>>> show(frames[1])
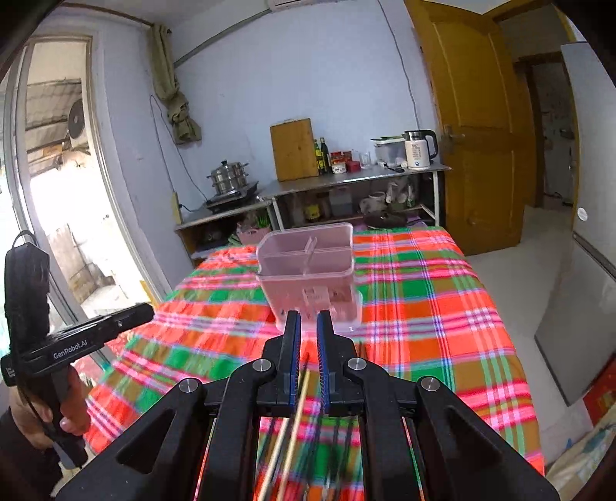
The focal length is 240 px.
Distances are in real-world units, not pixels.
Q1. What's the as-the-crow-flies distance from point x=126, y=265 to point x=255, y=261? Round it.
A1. The direct distance between point x=126, y=265 and point x=255, y=261 works out to 1.4 m.

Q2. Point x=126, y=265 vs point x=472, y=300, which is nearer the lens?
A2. In this photo, of point x=126, y=265 and point x=472, y=300, the one closer to the camera is point x=472, y=300.

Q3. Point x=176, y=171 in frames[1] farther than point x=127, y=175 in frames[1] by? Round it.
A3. With point x=127, y=175 in frames[1] set to zero depth, point x=176, y=171 in frames[1] sits at 0.4 m.

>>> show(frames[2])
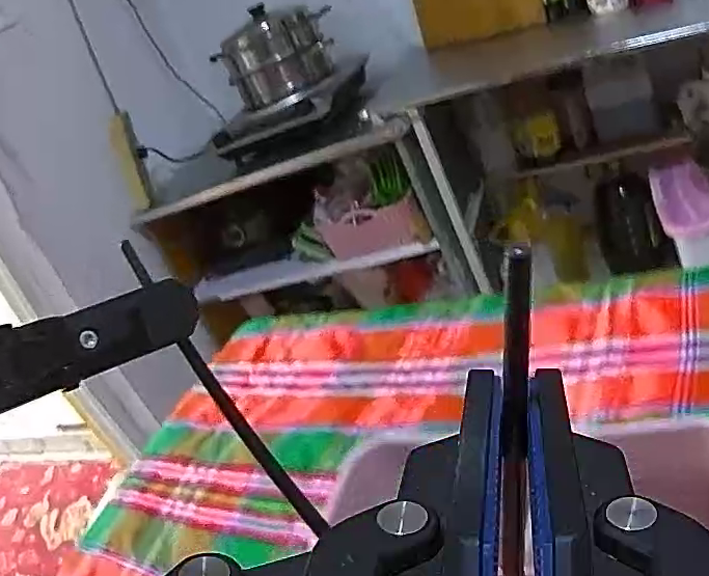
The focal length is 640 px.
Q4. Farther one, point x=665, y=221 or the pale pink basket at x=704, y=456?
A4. Comparing point x=665, y=221 with the pale pink basket at x=704, y=456, the object at greater depth is point x=665, y=221.

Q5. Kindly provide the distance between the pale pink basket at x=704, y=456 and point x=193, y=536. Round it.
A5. Between the pale pink basket at x=704, y=456 and point x=193, y=536, the distance is 0.4 m.

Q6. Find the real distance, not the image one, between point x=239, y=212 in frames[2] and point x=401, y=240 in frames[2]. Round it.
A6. Point x=239, y=212 in frames[2] and point x=401, y=240 in frames[2] sit about 0.5 m from each other.

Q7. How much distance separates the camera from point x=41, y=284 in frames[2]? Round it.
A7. Relative to the camera, point x=41, y=284 in frames[2] sits at a depth of 1.3 m.

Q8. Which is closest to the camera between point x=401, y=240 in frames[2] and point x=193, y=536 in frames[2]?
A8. For point x=401, y=240 in frames[2] versus point x=193, y=536 in frames[2], closer to the camera is point x=193, y=536 in frames[2].

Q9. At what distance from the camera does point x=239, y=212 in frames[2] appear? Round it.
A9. Looking through the camera, point x=239, y=212 in frames[2] is about 1.6 m away.

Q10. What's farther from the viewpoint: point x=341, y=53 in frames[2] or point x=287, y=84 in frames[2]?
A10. Measured from the camera, the farther of point x=341, y=53 in frames[2] and point x=287, y=84 in frames[2] is point x=341, y=53 in frames[2].

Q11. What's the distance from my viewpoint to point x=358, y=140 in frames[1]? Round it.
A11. Relative to the camera, point x=358, y=140 in frames[1] sits at a depth of 1.6 m.

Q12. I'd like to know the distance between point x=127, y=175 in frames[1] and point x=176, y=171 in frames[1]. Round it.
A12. The straight-line distance between point x=127, y=175 in frames[1] and point x=176, y=171 in frames[1] is 0.5 m.

